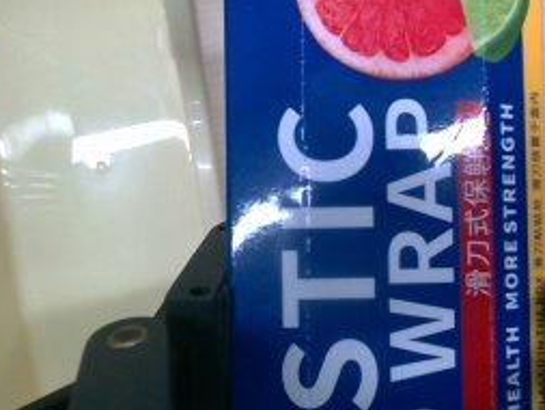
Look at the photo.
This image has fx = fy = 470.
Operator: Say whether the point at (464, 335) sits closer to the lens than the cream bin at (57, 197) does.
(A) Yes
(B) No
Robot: A
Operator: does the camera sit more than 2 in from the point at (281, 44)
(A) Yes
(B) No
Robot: A
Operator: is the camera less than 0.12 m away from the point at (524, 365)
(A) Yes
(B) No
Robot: A
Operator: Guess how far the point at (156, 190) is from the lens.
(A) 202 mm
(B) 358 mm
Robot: B
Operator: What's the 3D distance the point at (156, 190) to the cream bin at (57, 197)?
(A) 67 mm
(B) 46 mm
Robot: A
